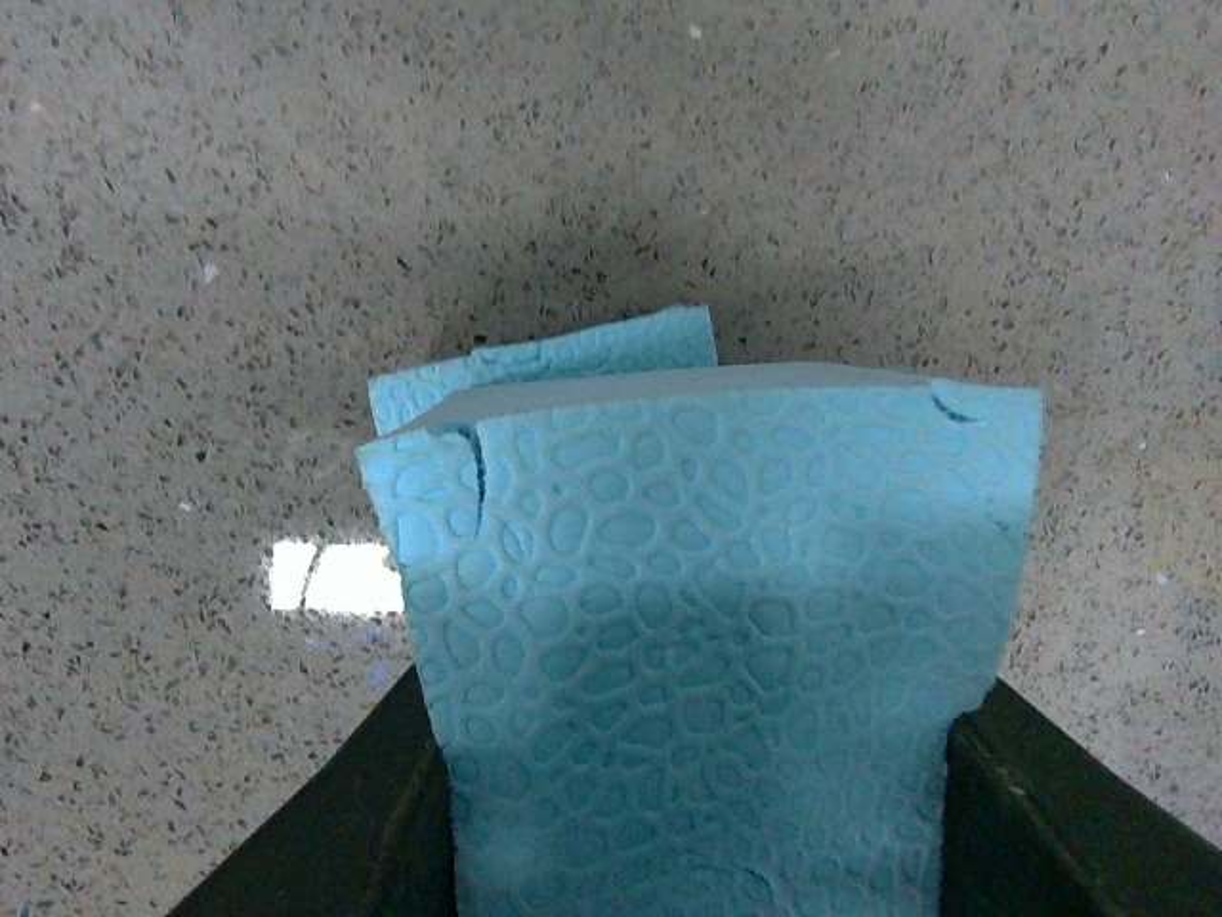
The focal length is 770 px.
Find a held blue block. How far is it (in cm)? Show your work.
Position in the image: (707, 652)
Edges: (405, 612), (1014, 612)
Span in the image = 1014 - 405 = 609 px
Physical span: about 5.5 cm
Distance = focal length * physical span / span in the image = 770 * 5.5 / 609 = 7.0 cm
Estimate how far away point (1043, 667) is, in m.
0.214
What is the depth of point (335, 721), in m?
0.187
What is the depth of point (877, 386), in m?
0.066
